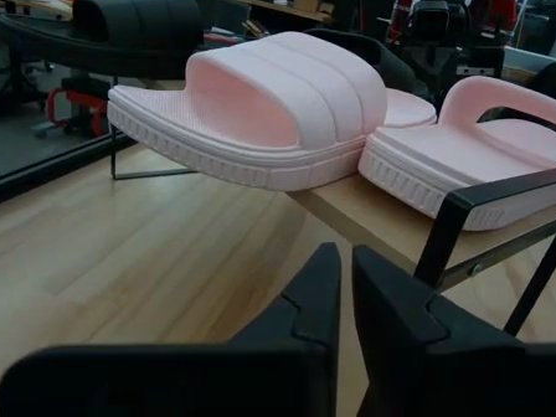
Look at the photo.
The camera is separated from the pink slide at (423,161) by 18.1cm.
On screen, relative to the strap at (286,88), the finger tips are lower.
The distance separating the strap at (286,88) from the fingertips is 11.4cm.
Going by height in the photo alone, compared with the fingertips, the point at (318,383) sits lower.
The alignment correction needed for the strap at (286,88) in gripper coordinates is 2.2cm to the left and 3.9cm up.
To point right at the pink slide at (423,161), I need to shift 4.1cm to the right and 0.9cm up.
